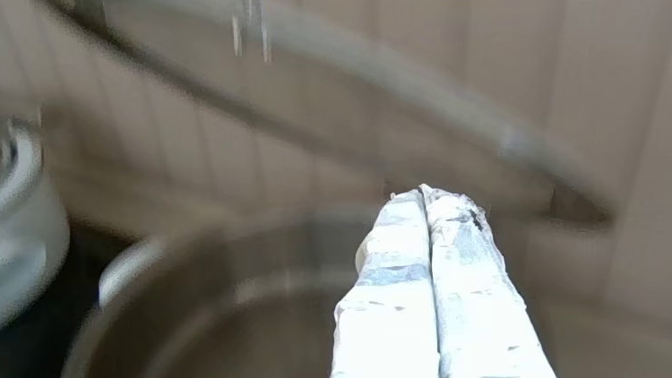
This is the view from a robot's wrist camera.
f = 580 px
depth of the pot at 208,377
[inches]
19.0 inches
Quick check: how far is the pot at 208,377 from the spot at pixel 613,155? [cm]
37.1 centimeters
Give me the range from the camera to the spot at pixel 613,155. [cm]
42.4 centimeters
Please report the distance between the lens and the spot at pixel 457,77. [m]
0.461 meters
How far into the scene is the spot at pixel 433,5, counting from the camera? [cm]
44.3 centimeters
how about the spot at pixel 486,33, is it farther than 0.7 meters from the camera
No
